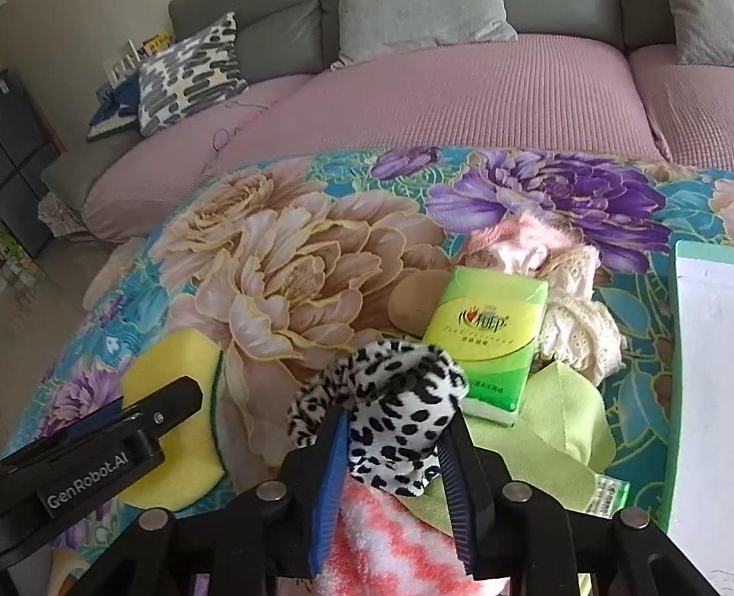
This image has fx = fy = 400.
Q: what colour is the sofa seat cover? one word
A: Pink
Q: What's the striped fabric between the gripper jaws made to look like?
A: The fabric between the jaws isn't striped, it's white with black animal-print spots.
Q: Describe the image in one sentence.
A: A black gripper reaches over a pile of small fabric items and a packet on a flower-patterned cloth, with a yellow sponge-like item to the left, a white board to the right and a sofa behind.
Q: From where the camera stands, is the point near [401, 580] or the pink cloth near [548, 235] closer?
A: point near [401, 580]
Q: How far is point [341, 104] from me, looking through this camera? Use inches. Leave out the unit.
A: 23.5
